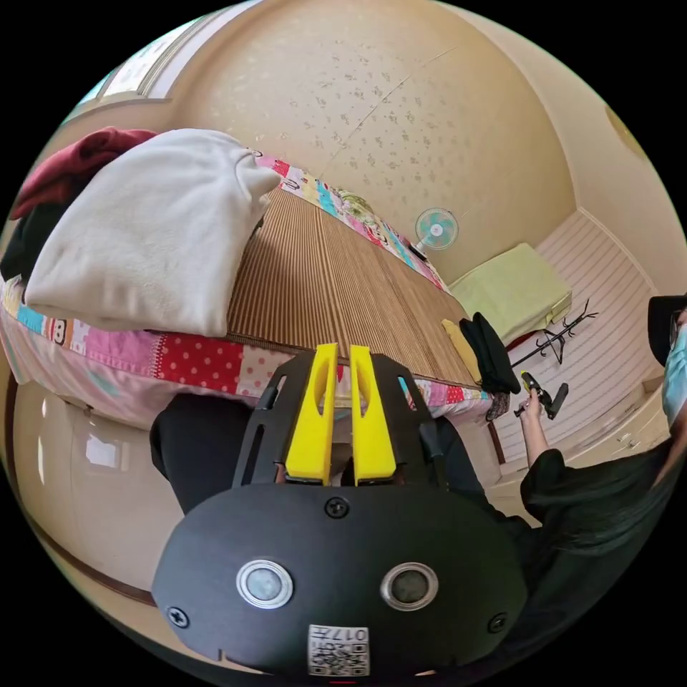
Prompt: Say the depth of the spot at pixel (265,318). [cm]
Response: It's 30.0 centimetres away.

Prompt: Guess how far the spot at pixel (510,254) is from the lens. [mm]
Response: Its depth is about 1740 millimetres.

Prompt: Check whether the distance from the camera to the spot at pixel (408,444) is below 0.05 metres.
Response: No

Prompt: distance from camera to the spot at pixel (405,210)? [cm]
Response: 146.5 centimetres or so.

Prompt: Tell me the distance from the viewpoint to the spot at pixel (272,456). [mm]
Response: Around 63 millimetres.

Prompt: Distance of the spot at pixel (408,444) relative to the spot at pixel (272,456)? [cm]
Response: About 5.0 centimetres apart.

